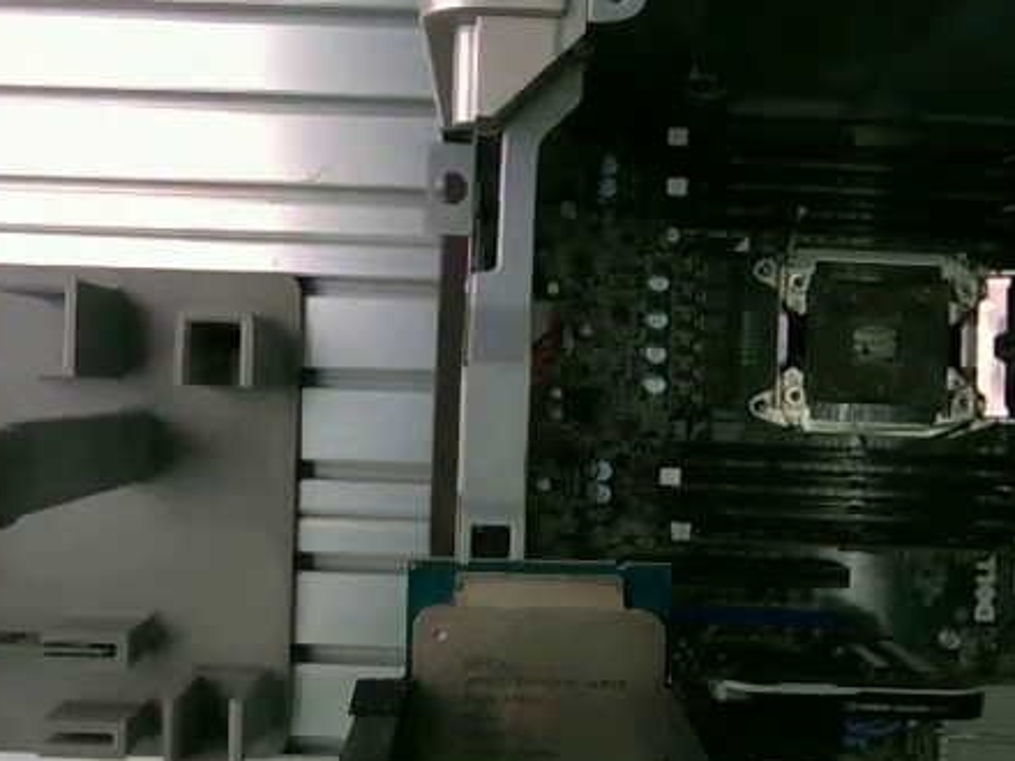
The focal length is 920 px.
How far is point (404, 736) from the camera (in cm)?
14.7
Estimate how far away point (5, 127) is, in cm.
40.0
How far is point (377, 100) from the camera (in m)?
0.401
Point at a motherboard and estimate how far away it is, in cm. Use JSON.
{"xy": [873, 372], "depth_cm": 37.4}
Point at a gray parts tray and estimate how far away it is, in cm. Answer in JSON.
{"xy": [42, 462], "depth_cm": 28.7}
